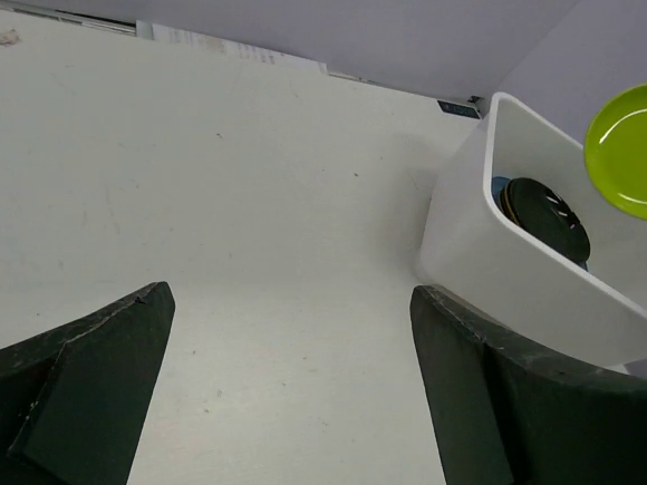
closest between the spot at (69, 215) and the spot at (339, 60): spot at (69, 215)
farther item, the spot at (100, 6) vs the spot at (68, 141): spot at (100, 6)
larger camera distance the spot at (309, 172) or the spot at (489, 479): spot at (309, 172)
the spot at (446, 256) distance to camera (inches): 21
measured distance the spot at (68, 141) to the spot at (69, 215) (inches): 4
